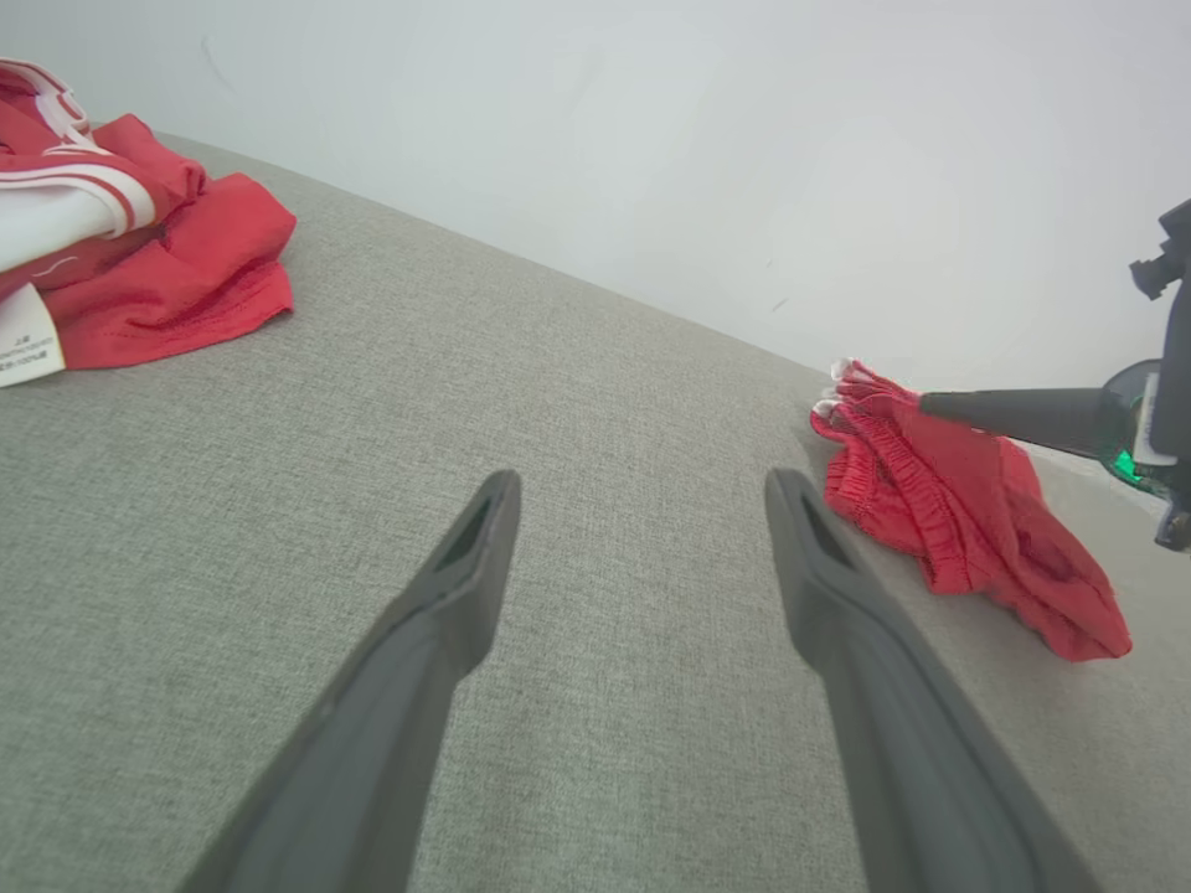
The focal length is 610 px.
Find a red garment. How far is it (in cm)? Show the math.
Location: (934, 485)
Edges: (834, 406), (1131, 643)
Size in pixels = sqrt((1131 - 834)^2 + (643 - 406)^2) = 380 px
True size: about 19.2 cm
Distance = focal length * true size / size in pixels = 610 * 19.2 / 380 = 30.8 cm
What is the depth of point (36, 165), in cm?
20.9
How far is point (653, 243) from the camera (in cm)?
62.3
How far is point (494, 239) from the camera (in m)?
0.615
